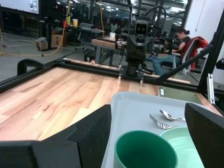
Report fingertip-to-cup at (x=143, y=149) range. 14.5 cm.
